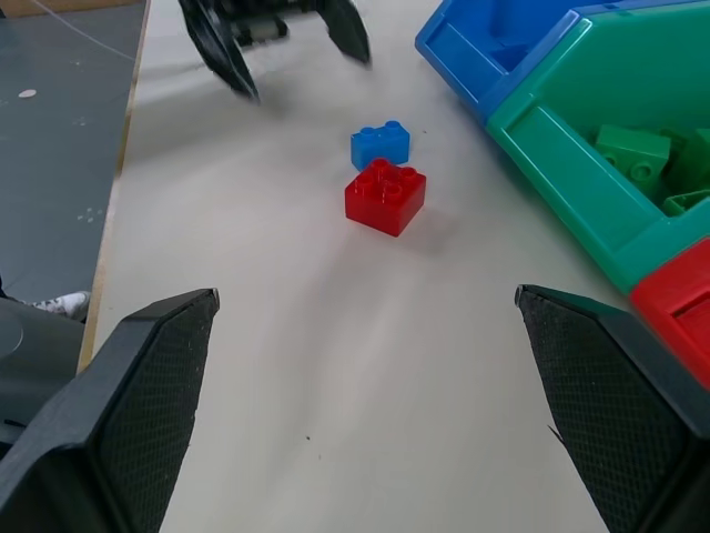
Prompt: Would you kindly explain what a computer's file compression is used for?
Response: File compression is used to make files smaller so they take up less storage and are quicker to send.

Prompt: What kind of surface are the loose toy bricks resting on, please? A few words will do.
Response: A white tabletop

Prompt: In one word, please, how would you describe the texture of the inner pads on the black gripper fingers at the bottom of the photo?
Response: Textured

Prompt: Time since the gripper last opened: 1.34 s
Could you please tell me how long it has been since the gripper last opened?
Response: It has been 1.34 seconds since the gripper last opened.

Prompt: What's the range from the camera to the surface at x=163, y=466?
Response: 7.0 cm

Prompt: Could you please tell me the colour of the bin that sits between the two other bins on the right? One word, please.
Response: Green

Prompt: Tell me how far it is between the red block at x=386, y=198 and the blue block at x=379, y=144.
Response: 4.8 cm

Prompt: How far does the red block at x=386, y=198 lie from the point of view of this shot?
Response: 21.2 cm

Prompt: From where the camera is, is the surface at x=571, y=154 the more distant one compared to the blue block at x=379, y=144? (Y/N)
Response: N

